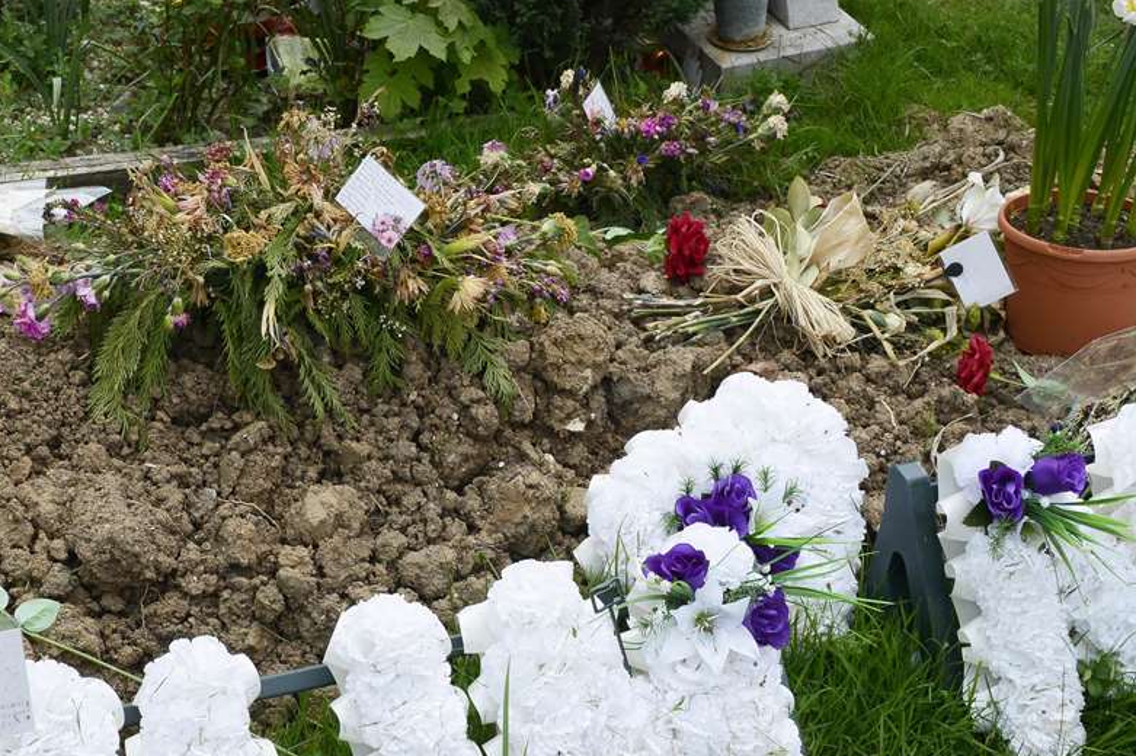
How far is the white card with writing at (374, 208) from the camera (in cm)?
349.0
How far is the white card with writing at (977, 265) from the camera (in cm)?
386.1
